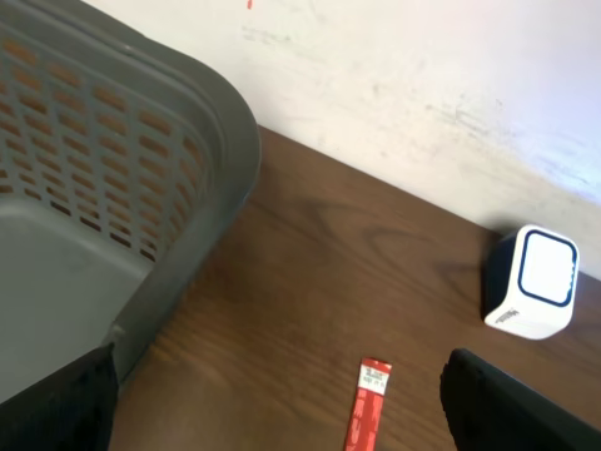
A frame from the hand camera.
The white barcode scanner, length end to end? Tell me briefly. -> I make the white barcode scanner about 14.2 cm.
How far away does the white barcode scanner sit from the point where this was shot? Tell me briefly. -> 49.6 cm, roughly.
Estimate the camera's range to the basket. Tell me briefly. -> Close to 34.1 cm.
